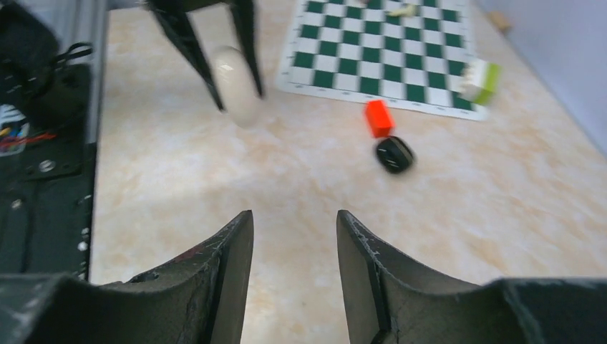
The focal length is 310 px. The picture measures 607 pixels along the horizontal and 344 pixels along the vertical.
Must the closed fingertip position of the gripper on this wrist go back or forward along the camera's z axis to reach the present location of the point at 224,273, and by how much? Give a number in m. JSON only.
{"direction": "back", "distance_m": 0.061}

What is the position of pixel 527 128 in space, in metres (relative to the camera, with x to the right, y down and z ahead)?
(0.346, -0.070, 0.472)

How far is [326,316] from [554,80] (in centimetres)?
55.2

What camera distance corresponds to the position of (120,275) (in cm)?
33.8

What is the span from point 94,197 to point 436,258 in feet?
1.388

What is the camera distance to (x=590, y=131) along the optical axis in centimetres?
48.2

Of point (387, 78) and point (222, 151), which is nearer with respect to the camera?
point (222, 151)

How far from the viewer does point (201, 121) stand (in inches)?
17.54

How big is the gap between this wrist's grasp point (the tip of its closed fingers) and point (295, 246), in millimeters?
225

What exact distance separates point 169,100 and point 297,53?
0.726ft

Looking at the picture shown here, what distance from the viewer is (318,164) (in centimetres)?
42.0

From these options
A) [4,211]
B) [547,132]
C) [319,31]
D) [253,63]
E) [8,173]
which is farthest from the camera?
[319,31]

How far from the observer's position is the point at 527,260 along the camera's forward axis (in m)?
0.371

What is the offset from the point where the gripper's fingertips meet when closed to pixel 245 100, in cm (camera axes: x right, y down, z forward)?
(-3.3, -6.8, 5.1)

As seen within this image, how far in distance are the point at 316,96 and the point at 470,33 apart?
342mm

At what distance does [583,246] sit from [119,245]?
22.23 inches

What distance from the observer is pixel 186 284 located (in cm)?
6.5

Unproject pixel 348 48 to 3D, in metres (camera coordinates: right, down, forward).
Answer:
(0.077, -0.218, 0.535)

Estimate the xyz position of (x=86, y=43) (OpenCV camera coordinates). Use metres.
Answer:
(-0.351, -0.211, 0.493)

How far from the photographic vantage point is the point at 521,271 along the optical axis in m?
0.365

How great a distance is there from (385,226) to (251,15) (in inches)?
11.19

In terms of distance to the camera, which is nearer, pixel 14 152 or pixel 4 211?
pixel 4 211

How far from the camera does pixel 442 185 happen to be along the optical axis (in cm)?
41.5

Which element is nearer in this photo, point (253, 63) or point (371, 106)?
point (253, 63)

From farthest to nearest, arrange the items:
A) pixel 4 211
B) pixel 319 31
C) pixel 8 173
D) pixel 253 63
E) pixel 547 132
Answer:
pixel 319 31, pixel 547 132, pixel 8 173, pixel 4 211, pixel 253 63

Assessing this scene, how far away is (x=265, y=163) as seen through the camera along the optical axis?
1.370 feet

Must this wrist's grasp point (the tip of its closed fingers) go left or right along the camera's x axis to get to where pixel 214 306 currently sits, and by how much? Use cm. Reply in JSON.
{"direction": "left", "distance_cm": 1.9}
